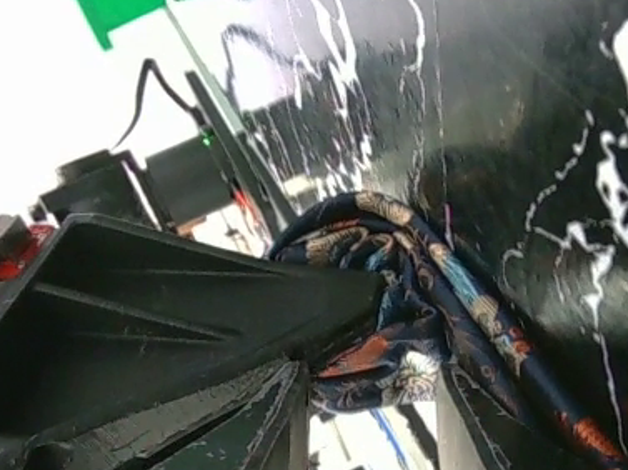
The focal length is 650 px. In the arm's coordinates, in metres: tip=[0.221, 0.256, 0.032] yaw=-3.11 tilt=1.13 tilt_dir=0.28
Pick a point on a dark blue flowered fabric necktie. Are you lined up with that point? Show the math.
Dark blue flowered fabric necktie: at (437, 315)
Where the gripper would land, going straight down: (432, 345)
Offset right in the image: about -0.004 m
Offset up in the image: about 0.007 m
Image right, in the arm's axes = (cos(yaw), sin(yaw)) = (cos(-3.11), sin(-3.11)) = (-1.000, -0.032)
Image up, in the arm's axes = (-sin(yaw), cos(yaw)) = (0.032, -1.000)
Move = offset right * image right + offset up * image up = -0.004 * (-1.000, -0.032) + 0.007 * (0.032, -1.000) = (0.004, -0.007) m
Goal = tip + move = (0.221, 0.256) + (0.004, -0.007) = (0.225, 0.249) m
Length of the move = sqrt(0.004^2 + (-0.007)^2) = 0.008 m
Lined up (within 0.02 m)? 0.008 < 0.02, so yes
